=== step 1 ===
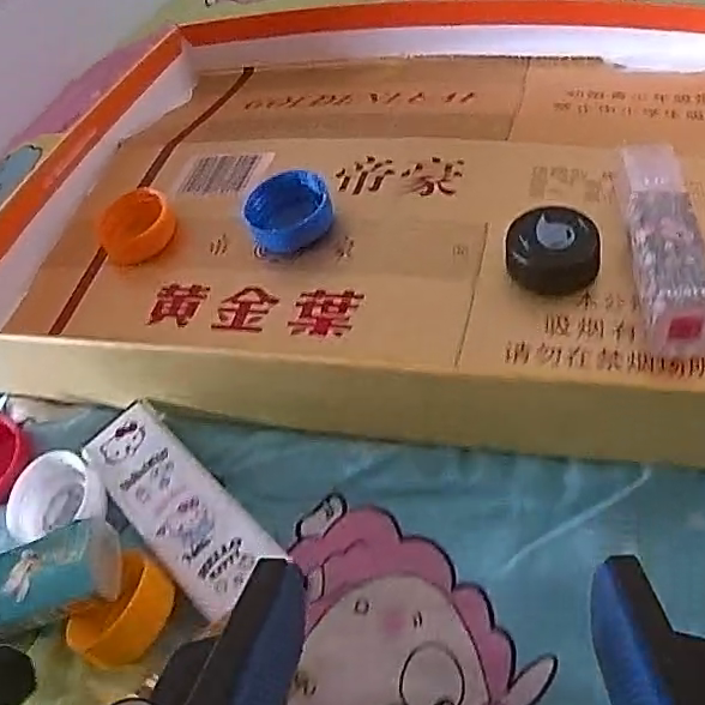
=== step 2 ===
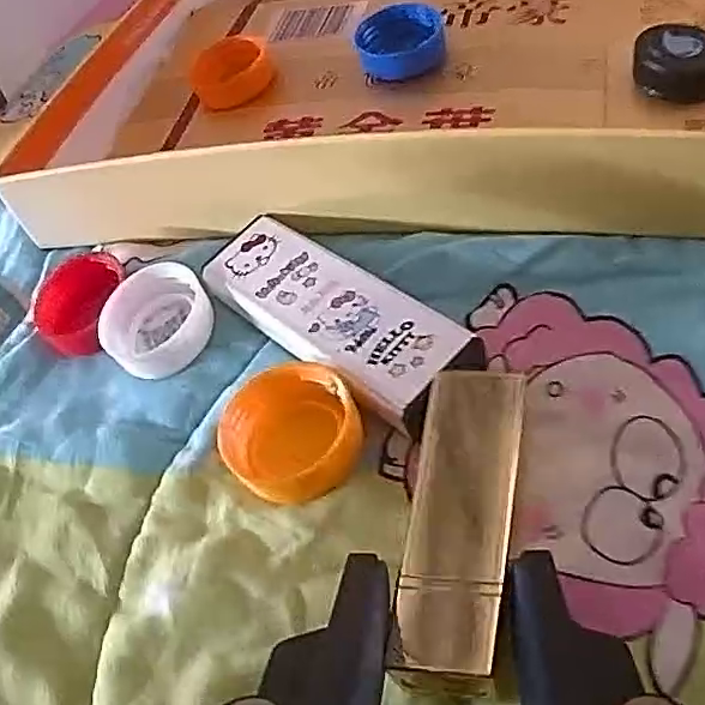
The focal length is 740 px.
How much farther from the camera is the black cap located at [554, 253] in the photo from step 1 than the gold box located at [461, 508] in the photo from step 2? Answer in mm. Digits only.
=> 85
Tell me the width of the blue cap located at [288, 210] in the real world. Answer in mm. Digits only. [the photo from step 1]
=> 32
